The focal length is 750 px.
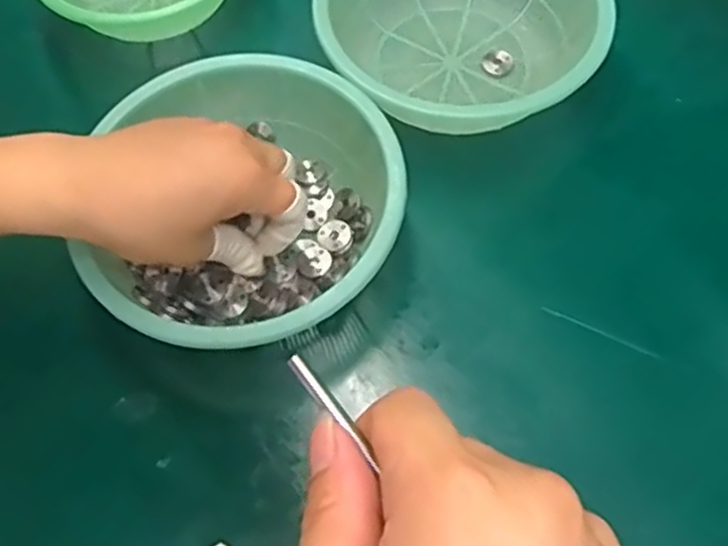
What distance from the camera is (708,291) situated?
450mm

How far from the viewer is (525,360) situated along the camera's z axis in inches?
17.08

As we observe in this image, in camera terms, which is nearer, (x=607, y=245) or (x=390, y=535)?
(x=390, y=535)

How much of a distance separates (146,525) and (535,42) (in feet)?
1.319

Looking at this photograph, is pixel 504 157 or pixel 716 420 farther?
pixel 504 157

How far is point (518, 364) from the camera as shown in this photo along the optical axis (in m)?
0.433

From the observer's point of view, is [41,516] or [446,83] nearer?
[41,516]

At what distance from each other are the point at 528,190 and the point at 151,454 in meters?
0.276

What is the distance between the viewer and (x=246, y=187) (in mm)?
377

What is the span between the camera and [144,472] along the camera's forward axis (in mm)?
408

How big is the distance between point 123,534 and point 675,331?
1.047ft

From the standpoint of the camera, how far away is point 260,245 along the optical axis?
43.4 cm

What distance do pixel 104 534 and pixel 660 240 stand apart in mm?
357

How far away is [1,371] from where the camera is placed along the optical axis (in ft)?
1.405

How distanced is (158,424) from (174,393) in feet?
0.059

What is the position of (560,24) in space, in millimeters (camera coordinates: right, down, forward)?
(140, -177, 529)

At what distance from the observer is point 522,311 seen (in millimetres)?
446

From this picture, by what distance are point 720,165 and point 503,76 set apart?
15.2cm

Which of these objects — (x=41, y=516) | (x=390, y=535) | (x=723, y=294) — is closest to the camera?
(x=390, y=535)

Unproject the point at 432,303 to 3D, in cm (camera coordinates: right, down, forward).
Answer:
(4.0, 1.7, 45.1)

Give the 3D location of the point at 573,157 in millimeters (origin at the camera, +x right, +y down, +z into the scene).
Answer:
(137, -77, 494)

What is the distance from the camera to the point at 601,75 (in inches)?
20.89

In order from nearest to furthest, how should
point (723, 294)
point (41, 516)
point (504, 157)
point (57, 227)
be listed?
1. point (57, 227)
2. point (41, 516)
3. point (723, 294)
4. point (504, 157)
